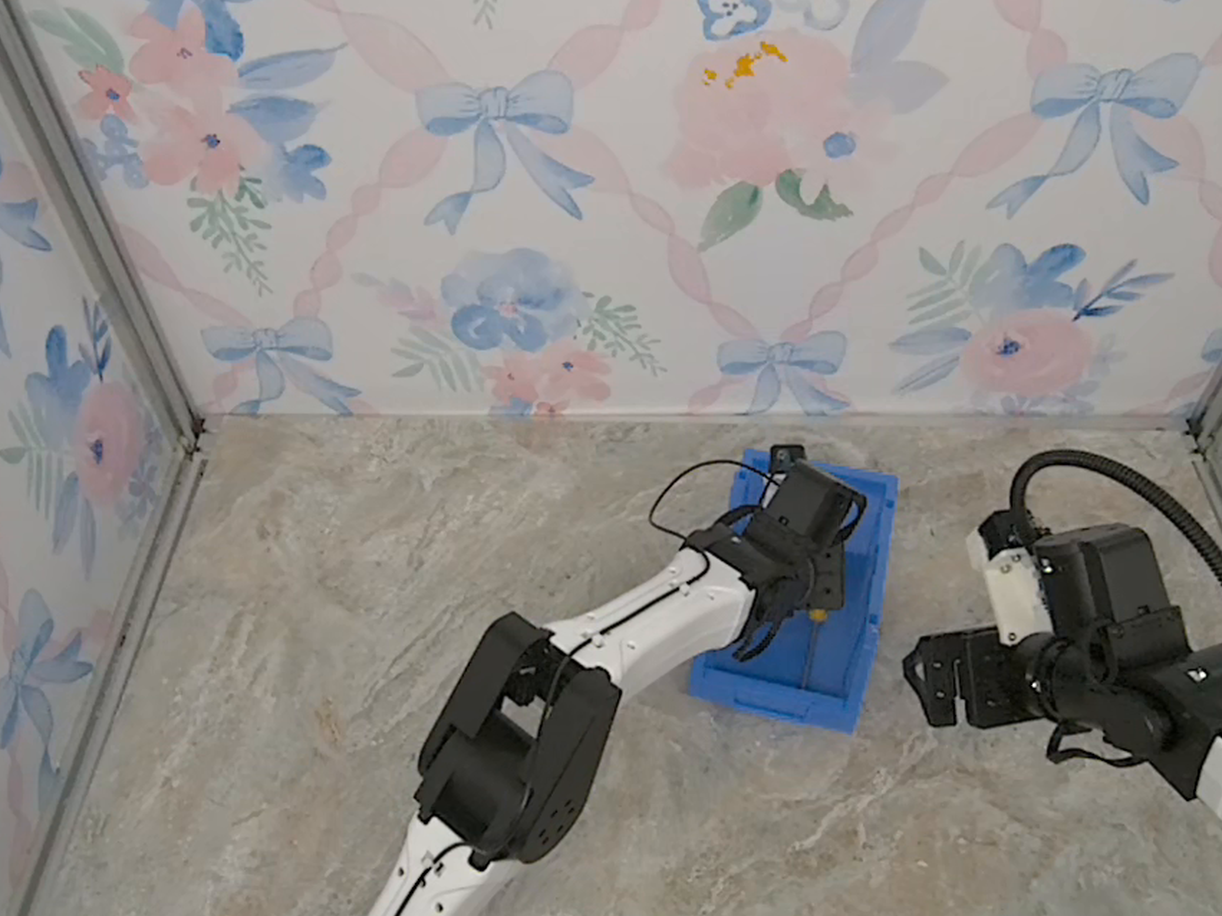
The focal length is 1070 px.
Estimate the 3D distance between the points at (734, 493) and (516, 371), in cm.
32.6
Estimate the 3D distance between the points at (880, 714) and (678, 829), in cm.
22.0
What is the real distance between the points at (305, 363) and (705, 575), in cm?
65.1
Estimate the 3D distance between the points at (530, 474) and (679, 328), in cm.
22.8
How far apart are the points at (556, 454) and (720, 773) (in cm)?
42.1
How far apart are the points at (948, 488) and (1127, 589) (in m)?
0.552
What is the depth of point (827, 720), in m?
0.954
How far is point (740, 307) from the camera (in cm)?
114.7
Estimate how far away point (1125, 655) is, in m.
0.621
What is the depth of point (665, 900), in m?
0.885
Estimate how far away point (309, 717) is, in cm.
99.3
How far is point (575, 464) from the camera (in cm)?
118.8
